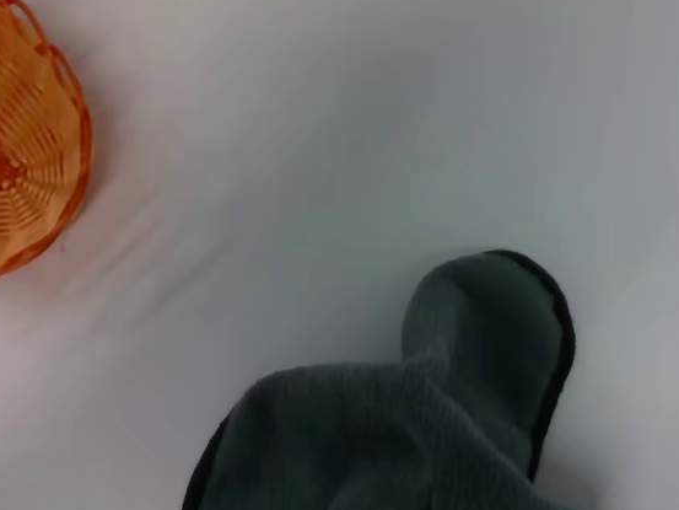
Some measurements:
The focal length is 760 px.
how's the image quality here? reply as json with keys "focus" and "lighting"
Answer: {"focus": "a bit soft", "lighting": "dim and uneven"}
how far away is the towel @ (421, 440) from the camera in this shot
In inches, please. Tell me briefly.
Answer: Depth: 9.3 inches.
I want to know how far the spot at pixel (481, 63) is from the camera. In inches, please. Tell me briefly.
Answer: The camera is 13.5 inches from the spot at pixel (481, 63).
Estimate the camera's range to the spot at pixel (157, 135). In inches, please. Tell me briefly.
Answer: Depth: 13.3 inches.
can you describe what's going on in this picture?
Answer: a dark grey cloth with black edging is bunched up at the bottom of the view, on a plain pale surface. part of a woven orange-brown basket shows at the left edge. the rest of the surface is empty.
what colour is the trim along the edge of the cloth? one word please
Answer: black
